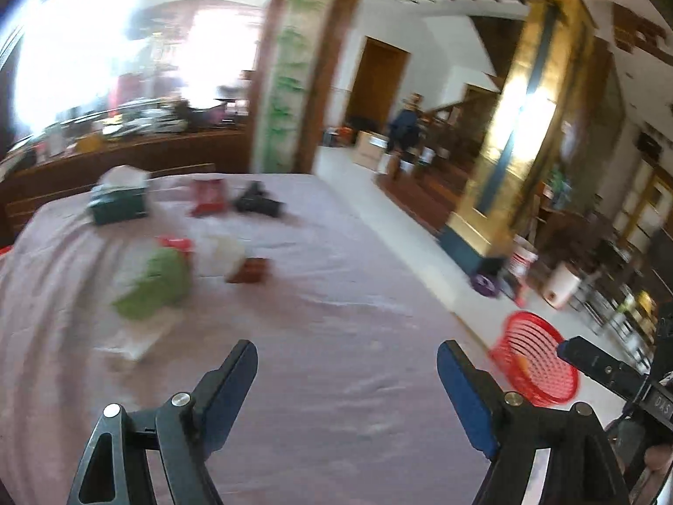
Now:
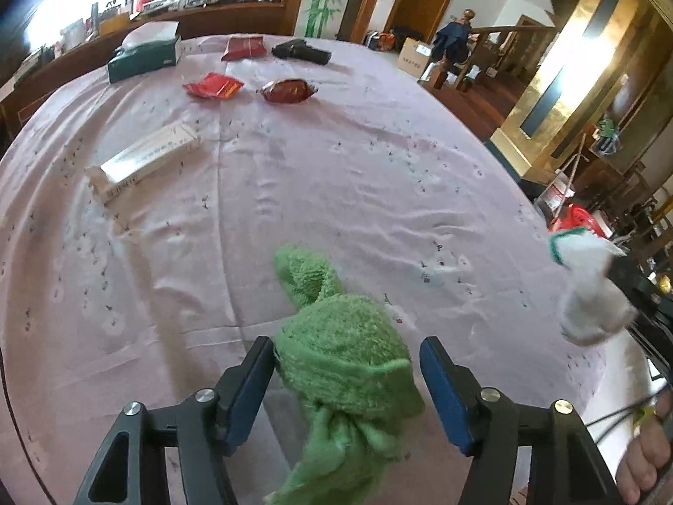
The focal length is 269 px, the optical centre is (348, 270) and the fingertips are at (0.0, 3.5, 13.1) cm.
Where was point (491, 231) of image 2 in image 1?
[419, 381]
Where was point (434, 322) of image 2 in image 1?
[370, 466]
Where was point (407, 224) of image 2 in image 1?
[349, 396]
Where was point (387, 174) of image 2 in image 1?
[333, 352]
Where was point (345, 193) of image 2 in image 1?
[300, 379]
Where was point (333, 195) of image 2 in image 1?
[291, 383]
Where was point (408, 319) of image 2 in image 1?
[351, 468]
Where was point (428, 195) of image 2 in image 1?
[366, 364]
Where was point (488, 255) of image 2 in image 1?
[415, 405]
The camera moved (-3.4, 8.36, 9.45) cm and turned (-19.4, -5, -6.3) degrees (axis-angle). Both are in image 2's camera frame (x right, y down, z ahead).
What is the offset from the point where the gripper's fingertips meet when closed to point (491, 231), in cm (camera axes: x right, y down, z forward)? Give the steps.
In image 1: (419, 381)
Lens distortion: too large to triangulate
Depth ~ 25.1 cm
Right of the camera ~ 15.0 cm
Down from the camera ~ -4.1 cm
From the fingertips = (right, down, depth) - fingertips = (15.0, -4.1, 25.1) - (0.0, 3.5, 13.1) = (15.0, -7.6, 12.0) cm
Is that point where the fingertips would close? no
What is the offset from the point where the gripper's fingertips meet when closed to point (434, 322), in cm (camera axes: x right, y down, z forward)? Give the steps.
In image 1: (370, 466)
Lens distortion: too large to triangulate
Depth ~ 18.3 cm
Right of the camera ~ 6.2 cm
Down from the camera ~ 3.7 cm
From the fingertips = (right, down, depth) - fingertips = (6.2, 3.7, 18.3) - (0.0, 3.5, 13.1) = (6.2, 0.2, 5.2) cm
Is that point where the fingertips would close? no
